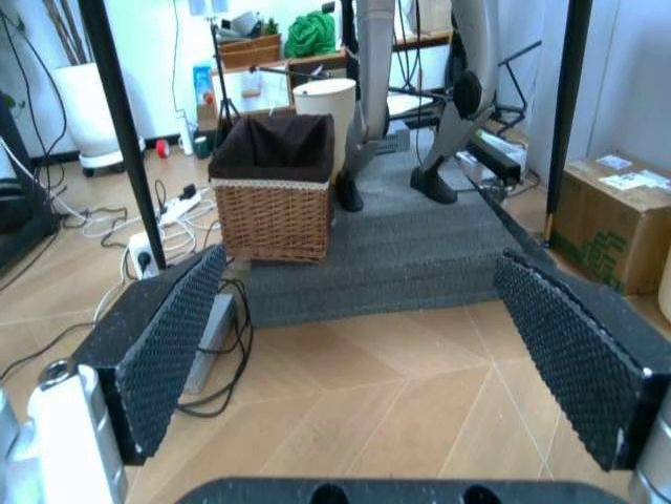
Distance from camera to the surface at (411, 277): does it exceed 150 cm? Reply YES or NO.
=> NO
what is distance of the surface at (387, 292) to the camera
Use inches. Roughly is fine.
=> It's about 38 in away.
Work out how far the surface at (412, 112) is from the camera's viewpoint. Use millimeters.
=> The camera is 2004 mm from the surface at (412, 112).
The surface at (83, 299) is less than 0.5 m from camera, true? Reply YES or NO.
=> NO
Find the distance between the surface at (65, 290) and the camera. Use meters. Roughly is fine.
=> It's roughly 1.26 m from the lens.
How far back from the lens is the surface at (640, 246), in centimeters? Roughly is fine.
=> Its depth is about 87 cm.
